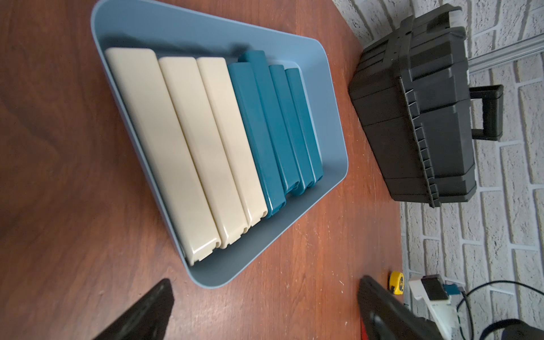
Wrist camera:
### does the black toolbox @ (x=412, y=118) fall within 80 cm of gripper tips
Yep.

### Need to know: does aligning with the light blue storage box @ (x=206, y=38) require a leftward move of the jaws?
Yep.

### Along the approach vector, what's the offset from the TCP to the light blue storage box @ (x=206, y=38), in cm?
Estimated 14.1 cm.

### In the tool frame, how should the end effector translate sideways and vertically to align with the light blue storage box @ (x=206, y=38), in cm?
Shift 5.6 cm to the left and 11.2 cm up.

